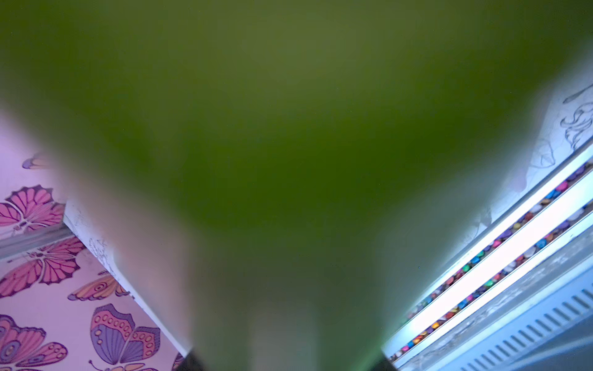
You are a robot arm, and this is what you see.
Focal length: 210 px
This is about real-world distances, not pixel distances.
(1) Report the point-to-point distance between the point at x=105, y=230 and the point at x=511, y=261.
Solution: 41.5 centimetres.
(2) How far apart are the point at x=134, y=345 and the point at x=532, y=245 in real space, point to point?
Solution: 80.8 centimetres.
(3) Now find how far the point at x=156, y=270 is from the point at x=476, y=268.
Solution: 35.1 centimetres.
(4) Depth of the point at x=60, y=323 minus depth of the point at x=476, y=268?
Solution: 23.6 centimetres.
